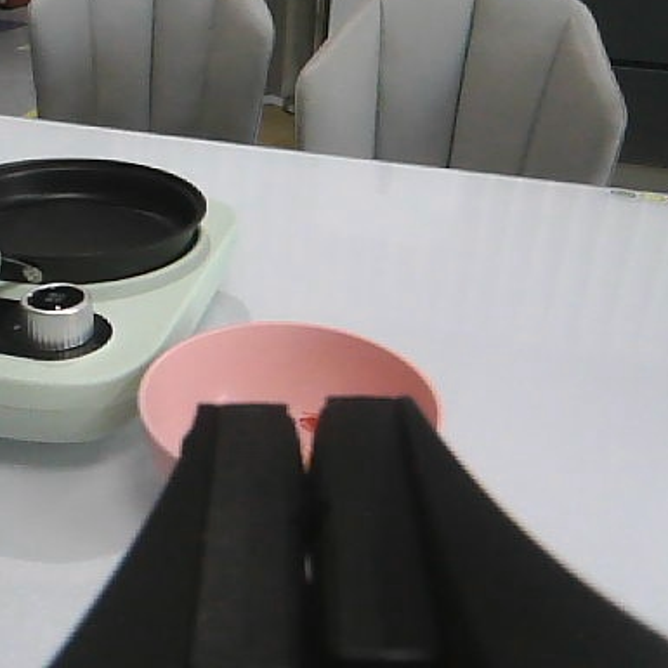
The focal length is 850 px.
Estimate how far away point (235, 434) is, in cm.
10.3
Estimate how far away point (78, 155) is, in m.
0.845
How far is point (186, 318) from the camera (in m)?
0.449
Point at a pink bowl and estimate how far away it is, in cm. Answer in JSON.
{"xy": [297, 365], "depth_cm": 42.7}
